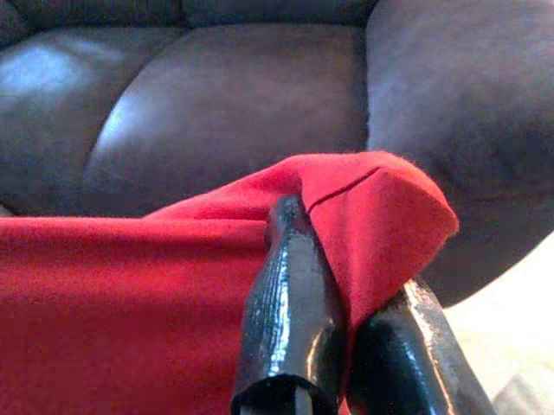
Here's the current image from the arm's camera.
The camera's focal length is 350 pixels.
Prompt: what depth is pixel (180, 143) at
Reply in plain English.
Response: Somewhere near 530 millimeters.

Prompt: At what distance from the camera does pixel (318, 290) appear? Reply in plain English.
Response: The camera is 57 millimeters from pixel (318, 290).

Prompt: Depth of pixel (144, 344) from the viewer? Reply in plain English.
Response: About 89 millimeters.

Prompt: Report the depth value at pixel (273, 188). Reply in plain English.
Response: Close to 105 millimeters.

